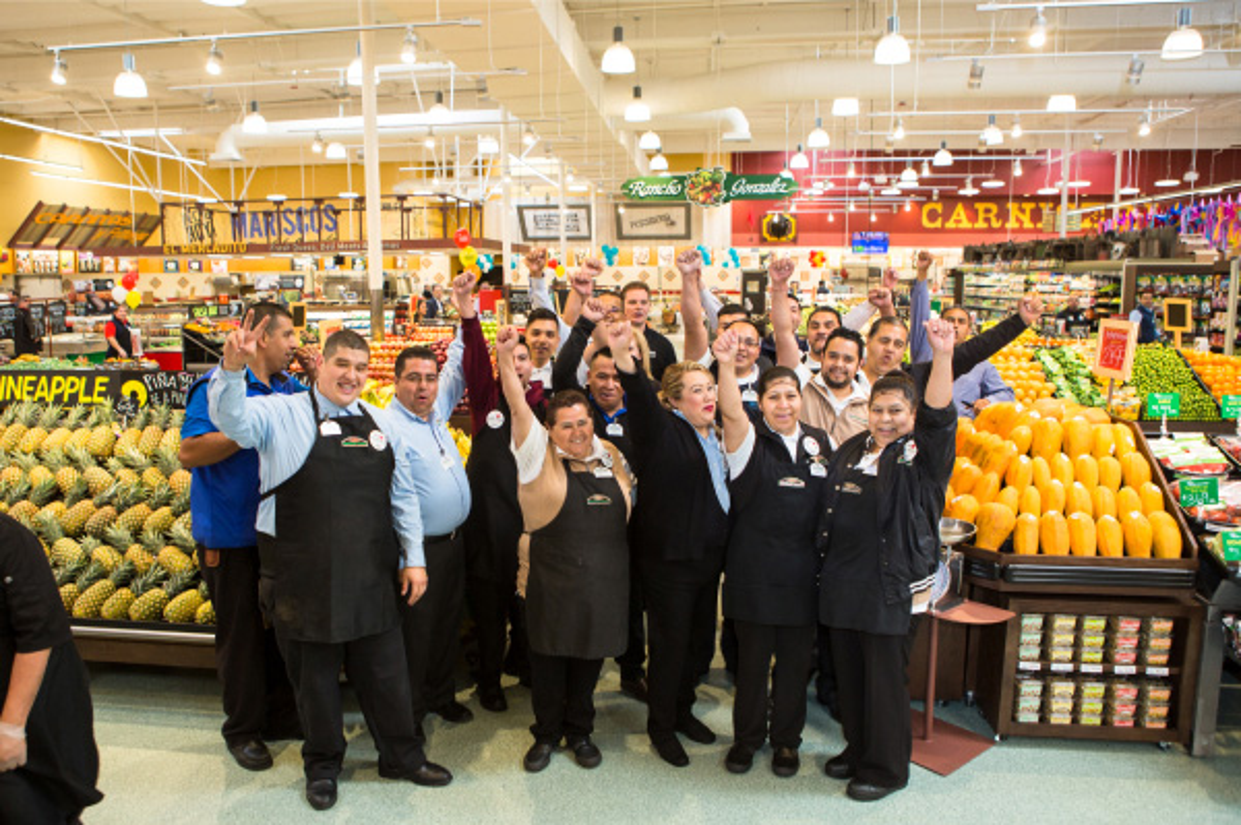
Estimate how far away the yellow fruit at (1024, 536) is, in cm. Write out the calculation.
Edges: (1025, 512), (1025, 555)
Real size ≈ 17.4 cm
Size in pixels = 555 − 512 = 43 px
Focal length ≈ 930 px
Depth = focal length × real size / size in pixels = 930 × 17.4 / 43 = 376.3 cm
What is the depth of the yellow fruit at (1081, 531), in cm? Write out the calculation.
Edges: (1079, 511), (1085, 556)
Real size ≈ 18.5 cm
Size in pixels = √((1085 − 1079)² + (556 − 511)²) = 45 px
Depth = focal length × real size / size in pixels = 930 × 18.5 / 45 = 382.3 cm
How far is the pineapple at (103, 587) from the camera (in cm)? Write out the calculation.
Edges: (126, 561), (77, 618)
Real size ≈ 33.8 cm
Size in pixels = √((126 − 77)² + (618 − 561)²) = 75 px
Depth = focal length × real size / size in pixels = 930 × 33.8 / 75 = 419.1 cm
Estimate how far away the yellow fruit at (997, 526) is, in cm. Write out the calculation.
Edges: (995, 501), (995, 551)
Real size ≈ 20.7 cm
Size in pixels = 551 − 501 = 50 px
Depth = focal length × real size / size in pixels = 930 × 20.7 / 50 = 385.0 cm
